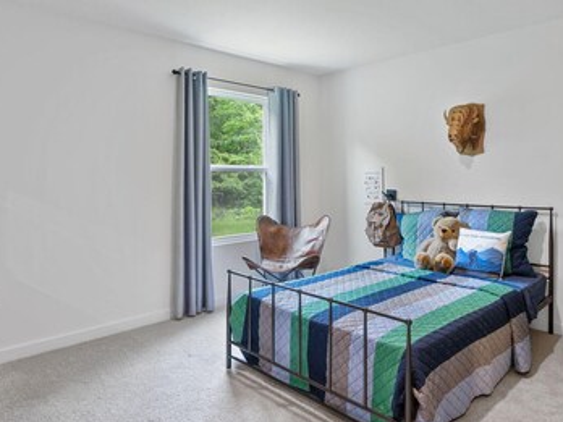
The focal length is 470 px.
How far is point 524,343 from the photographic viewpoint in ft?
8.86

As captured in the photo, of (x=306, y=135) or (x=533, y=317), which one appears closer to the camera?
(x=533, y=317)

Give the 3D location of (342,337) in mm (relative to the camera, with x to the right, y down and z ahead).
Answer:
(310, 618, 2325)

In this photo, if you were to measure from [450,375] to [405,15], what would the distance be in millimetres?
2373

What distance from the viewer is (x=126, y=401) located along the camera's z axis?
2.74 meters

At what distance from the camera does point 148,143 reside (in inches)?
154

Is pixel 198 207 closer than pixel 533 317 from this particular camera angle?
No

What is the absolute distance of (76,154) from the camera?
11.8 feet

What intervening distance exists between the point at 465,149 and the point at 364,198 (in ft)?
4.07

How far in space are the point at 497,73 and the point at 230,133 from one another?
7.95 ft

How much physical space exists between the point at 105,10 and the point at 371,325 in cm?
271

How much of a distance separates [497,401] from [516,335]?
468mm

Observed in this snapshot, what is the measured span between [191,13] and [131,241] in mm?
1785

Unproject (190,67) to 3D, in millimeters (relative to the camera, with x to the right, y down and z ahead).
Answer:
(-749, -1228, 4084)

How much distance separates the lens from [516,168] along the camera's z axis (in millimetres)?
3415

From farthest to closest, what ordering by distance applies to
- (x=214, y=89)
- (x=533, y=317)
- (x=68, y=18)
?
(x=214, y=89) > (x=68, y=18) > (x=533, y=317)

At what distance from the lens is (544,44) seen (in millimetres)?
3170

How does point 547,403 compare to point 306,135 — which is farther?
point 306,135

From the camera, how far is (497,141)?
3.52 meters

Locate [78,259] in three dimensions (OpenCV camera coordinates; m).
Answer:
(-1.42, 0.34, 3.65)

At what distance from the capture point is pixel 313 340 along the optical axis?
2470 millimetres

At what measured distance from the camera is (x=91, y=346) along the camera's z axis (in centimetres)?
357

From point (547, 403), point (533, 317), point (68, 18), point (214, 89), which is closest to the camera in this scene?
point (547, 403)
